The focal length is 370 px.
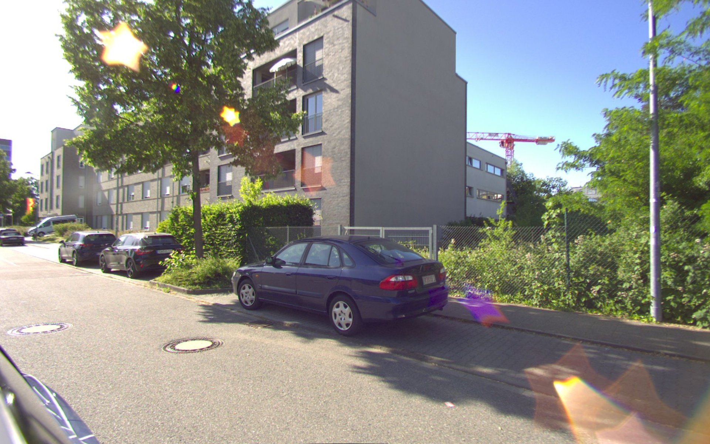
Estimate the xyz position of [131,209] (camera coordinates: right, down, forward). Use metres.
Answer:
(-23.55, -1.22, 39.82)

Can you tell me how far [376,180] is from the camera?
2028 centimetres

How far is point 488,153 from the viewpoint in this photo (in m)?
39.8

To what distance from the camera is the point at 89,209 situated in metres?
54.8

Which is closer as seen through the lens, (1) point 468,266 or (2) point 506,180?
(1) point 468,266

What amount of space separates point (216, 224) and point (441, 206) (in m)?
16.2

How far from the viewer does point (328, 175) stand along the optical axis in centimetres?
1958

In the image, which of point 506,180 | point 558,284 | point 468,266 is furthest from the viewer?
point 506,180

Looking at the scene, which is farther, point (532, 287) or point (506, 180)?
point (506, 180)

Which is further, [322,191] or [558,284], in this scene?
[322,191]

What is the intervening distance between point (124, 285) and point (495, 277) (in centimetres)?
981

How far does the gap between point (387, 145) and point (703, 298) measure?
1676cm

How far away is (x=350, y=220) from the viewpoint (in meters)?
18.6

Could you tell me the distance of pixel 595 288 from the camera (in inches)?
263

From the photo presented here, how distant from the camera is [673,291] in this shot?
586cm

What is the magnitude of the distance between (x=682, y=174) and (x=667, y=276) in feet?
13.9

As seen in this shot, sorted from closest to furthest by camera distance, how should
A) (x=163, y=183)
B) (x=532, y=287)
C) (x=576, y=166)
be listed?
(x=532, y=287), (x=576, y=166), (x=163, y=183)

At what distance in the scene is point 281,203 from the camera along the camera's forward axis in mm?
15510

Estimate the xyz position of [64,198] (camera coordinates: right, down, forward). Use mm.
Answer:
(-40517, -3018, 52531)

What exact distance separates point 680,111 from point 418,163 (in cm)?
1785

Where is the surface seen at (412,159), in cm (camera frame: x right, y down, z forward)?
(401, -377, 2328)

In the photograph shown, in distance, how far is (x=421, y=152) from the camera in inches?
944

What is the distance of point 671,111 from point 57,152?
228 feet
